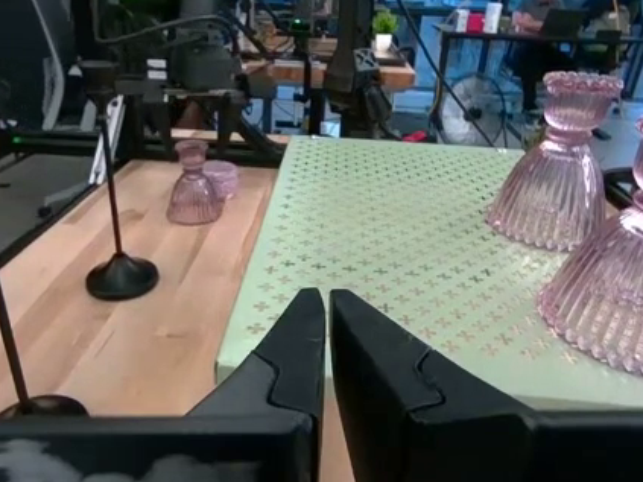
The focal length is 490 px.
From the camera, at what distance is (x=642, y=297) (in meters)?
0.200

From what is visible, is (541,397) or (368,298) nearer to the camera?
(541,397)

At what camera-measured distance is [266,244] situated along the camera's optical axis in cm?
27.4

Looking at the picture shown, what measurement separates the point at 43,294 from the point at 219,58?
29.8cm

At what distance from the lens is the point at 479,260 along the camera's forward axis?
27.6cm

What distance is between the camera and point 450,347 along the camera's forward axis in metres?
0.208

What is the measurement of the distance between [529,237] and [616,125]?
4.410 metres

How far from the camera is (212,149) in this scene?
803mm

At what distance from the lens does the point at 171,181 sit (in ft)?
2.307

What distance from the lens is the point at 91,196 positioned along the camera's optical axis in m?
0.642

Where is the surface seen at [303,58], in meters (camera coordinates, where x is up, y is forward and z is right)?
(0.634, 1.707, -0.066)

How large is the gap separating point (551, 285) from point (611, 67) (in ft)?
13.517

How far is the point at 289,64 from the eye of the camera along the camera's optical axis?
66.16 inches

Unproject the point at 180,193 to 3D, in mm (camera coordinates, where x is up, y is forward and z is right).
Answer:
(58, 596, -174)

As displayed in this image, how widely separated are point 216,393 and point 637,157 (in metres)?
0.198

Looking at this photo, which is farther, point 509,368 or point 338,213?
point 338,213

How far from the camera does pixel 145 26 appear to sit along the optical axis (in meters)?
0.483

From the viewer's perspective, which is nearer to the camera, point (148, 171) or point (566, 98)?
point (566, 98)

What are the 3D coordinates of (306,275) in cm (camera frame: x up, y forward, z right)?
(-1.7, 24.8, -0.8)

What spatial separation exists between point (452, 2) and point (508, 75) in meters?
0.675

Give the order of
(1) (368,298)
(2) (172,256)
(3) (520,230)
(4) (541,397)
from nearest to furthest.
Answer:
(4) (541,397) → (1) (368,298) → (3) (520,230) → (2) (172,256)

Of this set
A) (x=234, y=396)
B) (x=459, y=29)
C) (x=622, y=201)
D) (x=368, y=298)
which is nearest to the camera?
(x=234, y=396)

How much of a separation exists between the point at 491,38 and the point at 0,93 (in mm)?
3357
